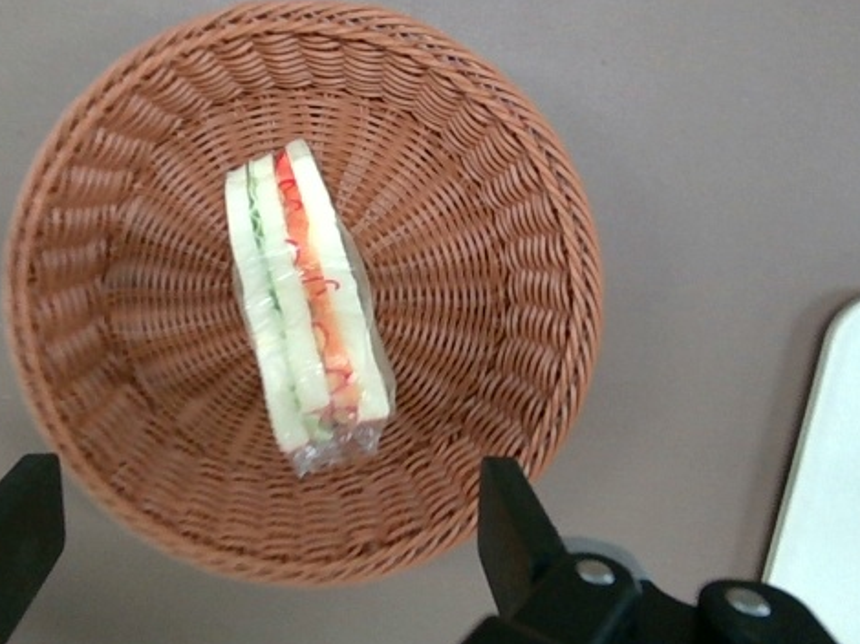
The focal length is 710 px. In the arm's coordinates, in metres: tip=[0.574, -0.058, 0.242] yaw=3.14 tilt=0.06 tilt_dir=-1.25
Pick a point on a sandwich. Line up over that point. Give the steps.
Sandwich: at (302, 304)
Spot straight below the gripper: (304, 333)
Gap right in the picture ≈ -0.001 m
Gap up in the picture ≈ 0.011 m
Picture right, in the arm's axes = (cos(yaw), sin(yaw)) = (cos(3.14), sin(3.14)) = (-1.000, 0.002)
Picture up, in the arm's axes = (-sin(yaw), cos(yaw)) = (-0.002, -1.000)
Move = gap right × picture right + gap up × picture up = -0.001 × (-1.000, 0.002) + 0.011 × (-0.002, -1.000) = (0.001, -0.011) m
Goal = tip + move = (0.574, -0.058) + (0.001, -0.011) = (0.575, -0.069) m
Length of the move = √(0.001² + (-0.011)²) = 0.011 m
Lined up already (within 0.02 m)? 0.011 < 0.02, so yes
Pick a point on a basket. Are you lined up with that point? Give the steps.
Basket: at (471, 194)
Spot straight below the gripper: (304, 333)
Gap right in the picture ≈ 0.086 m
Gap up in the picture ≈ 0.053 m
Picture right, in the arm's axes = (cos(yaw), sin(yaw)) = (cos(3.14), sin(3.14)) = (-1.000, 0.002)
Picture up, in the arm's axes = (-sin(yaw), cos(yaw)) = (-0.002, -1.000)
Move = gap right × picture right + gap up × picture up = 0.086 × (-1.000, 0.002) + 0.053 × (-0.002, -1.000) = (-0.086, -0.053) m
Goal = tip + move = (0.574, -0.058) + (-0.086, -0.053) = (0.488, -0.111) m
Length of the move = √((-0.086)² + (-0.053)²) = 0.101 m
Lined up (within 0.02 m)? 0.101 ≥ 0.02, so no
